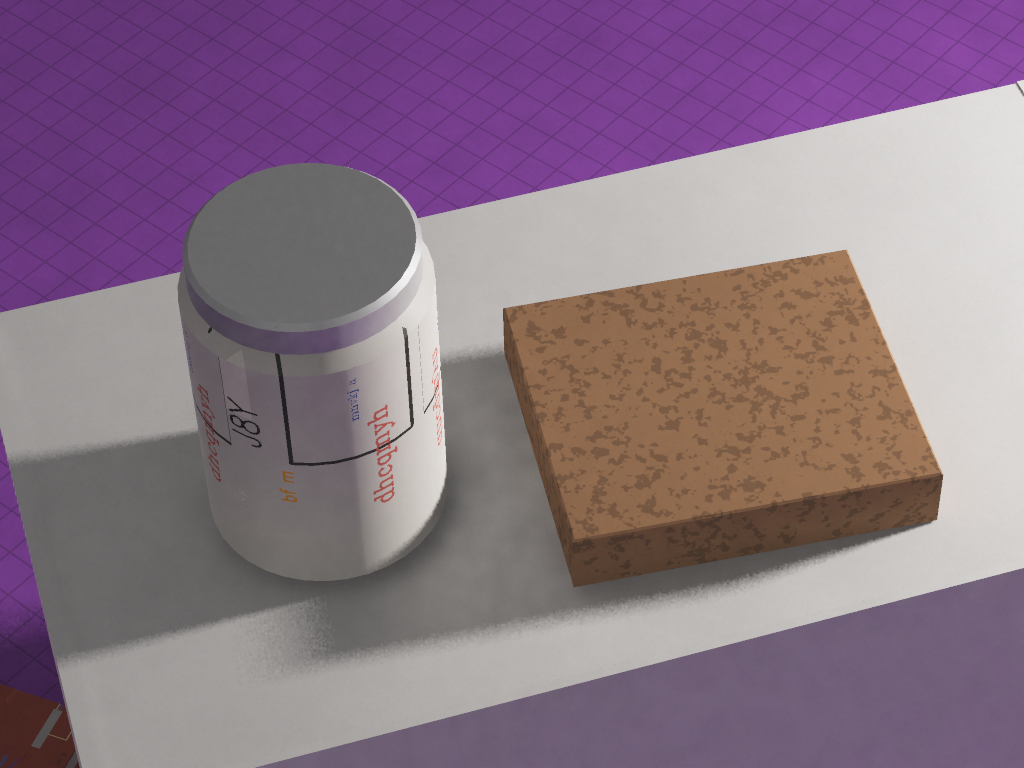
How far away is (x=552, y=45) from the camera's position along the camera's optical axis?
1.969 meters

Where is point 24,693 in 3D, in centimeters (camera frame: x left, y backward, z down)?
(27.5, -157.6, 17.4)

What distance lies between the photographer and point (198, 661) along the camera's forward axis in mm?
1006

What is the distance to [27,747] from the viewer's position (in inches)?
61.06

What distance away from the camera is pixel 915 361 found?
3.601ft

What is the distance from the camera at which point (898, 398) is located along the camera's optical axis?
1.048 meters

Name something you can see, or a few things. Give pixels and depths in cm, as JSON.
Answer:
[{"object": "jar", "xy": [315, 370], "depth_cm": 94.1}]

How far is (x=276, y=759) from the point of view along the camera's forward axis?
976mm

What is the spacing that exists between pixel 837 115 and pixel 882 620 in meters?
0.933

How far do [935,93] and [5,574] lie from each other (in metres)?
0.721

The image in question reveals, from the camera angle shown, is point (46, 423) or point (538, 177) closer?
point (46, 423)

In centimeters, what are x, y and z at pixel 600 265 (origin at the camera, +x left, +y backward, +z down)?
(-3.6, -113.7, -4.8)

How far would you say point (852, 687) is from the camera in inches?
41.32

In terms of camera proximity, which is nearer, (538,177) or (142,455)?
(142,455)

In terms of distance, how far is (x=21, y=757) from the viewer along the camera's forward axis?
1.546 m

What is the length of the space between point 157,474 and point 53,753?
524 mm

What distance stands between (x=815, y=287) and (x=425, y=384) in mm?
186

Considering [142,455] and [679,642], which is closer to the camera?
[679,642]
